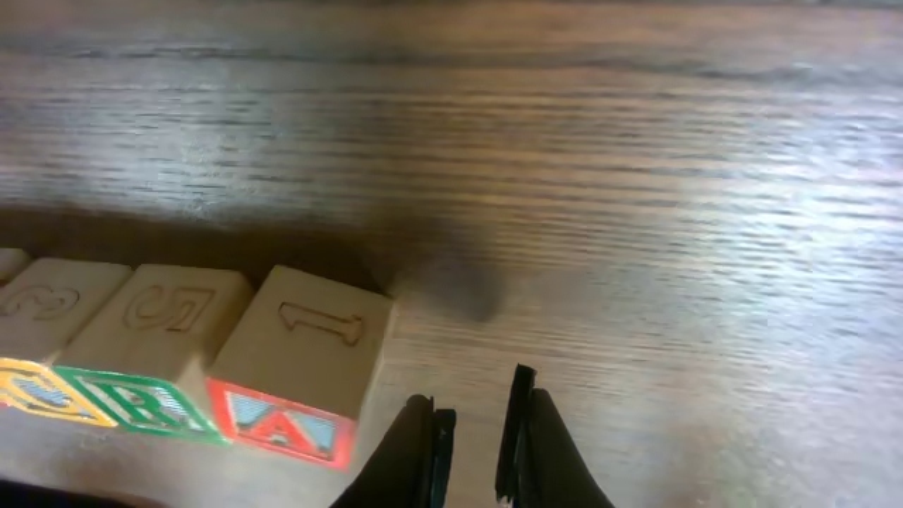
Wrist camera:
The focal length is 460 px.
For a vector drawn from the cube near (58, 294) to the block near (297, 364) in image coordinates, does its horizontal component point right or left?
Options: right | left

right

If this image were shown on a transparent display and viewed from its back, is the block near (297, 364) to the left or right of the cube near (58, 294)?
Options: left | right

left

